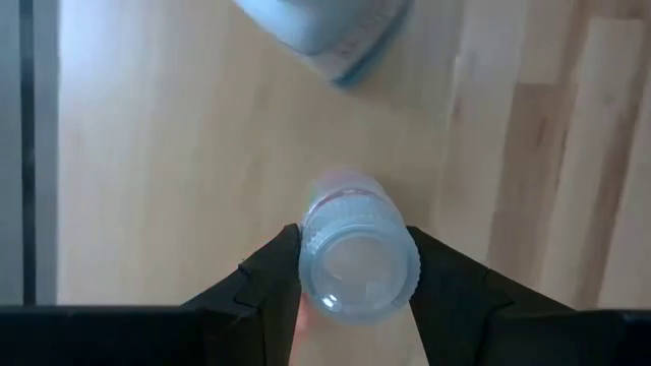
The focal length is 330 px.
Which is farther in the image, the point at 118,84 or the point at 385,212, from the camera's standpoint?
the point at 118,84

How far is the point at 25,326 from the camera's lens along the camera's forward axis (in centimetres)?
3.4

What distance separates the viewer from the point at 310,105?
0.15 meters

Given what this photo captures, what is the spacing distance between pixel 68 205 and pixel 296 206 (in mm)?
135

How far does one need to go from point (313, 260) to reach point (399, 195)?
0.249 ft

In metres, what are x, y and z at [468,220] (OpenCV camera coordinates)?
(0.061, 0.015, 0.143)

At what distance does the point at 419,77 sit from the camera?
140 mm

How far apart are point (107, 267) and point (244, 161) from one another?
0.11 metres

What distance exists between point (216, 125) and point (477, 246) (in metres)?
0.14

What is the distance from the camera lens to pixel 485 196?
140 millimetres

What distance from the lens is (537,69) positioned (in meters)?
0.13

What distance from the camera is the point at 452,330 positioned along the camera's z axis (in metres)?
0.07

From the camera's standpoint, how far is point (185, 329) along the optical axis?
0.03 metres

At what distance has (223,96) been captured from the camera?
161 millimetres

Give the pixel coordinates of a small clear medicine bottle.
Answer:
[358,266]

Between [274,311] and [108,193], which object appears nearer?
[274,311]

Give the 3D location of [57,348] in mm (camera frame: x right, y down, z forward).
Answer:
(-29, 17, 35)

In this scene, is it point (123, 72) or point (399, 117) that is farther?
point (123, 72)
